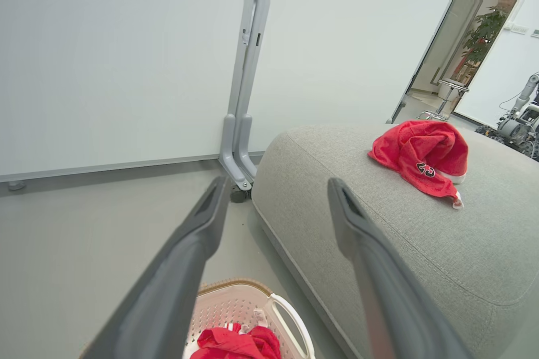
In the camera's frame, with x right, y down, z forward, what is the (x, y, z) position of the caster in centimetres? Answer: (-69.5, 4.0, 63.8)
